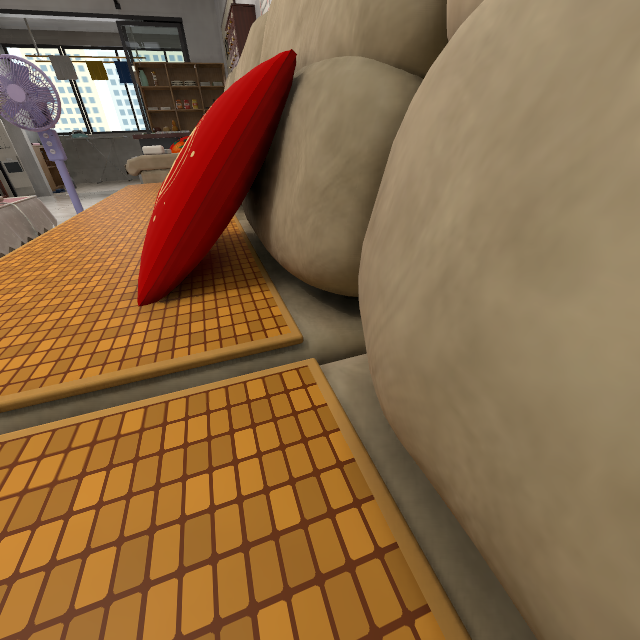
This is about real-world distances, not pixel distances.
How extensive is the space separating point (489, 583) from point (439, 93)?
253mm

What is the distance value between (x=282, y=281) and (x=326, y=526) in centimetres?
37.9

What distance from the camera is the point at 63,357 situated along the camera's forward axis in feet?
1.096

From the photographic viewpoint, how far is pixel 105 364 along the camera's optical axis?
32.0 centimetres

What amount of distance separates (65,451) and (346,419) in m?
0.210

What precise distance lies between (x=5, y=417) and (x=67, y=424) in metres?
0.087

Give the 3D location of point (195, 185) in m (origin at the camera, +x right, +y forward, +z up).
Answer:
(-0.161, 0.402, 0.174)

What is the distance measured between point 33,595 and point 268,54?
77.7 centimetres

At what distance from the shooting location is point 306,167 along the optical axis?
1.141 feet

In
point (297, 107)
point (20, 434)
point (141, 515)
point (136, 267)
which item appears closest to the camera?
point (141, 515)

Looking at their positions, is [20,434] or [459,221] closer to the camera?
[459,221]

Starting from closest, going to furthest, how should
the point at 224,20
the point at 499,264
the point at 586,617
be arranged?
the point at 586,617, the point at 499,264, the point at 224,20

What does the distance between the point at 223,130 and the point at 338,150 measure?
6.86 inches

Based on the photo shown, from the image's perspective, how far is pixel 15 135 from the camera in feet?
15.796

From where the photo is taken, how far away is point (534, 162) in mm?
108

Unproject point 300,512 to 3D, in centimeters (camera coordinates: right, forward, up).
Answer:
(-1.2, 18.4, -11.4)

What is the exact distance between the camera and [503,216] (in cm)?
11.5

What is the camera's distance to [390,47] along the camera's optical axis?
0.267 metres

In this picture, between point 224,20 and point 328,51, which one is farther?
point 224,20

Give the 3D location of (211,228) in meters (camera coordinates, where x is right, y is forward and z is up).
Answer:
(-0.152, 0.436, 0.128)

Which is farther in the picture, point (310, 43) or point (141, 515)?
point (310, 43)

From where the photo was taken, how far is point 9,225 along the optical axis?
1.207 m

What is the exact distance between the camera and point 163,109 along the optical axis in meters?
5.023
